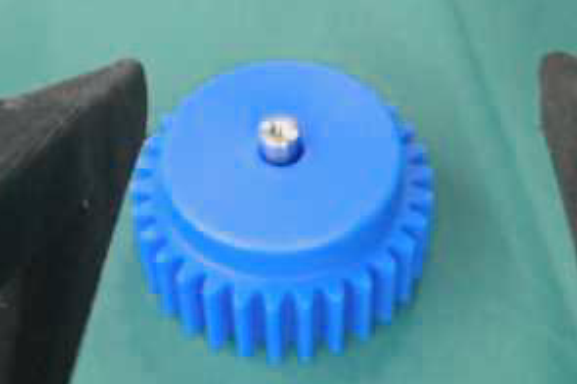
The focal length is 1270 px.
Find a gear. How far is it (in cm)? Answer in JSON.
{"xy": [282, 208], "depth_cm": 36.2}
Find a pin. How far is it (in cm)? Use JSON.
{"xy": [278, 130], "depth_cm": 37.6}
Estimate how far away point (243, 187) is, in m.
0.37
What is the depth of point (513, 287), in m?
0.39
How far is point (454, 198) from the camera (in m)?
0.41
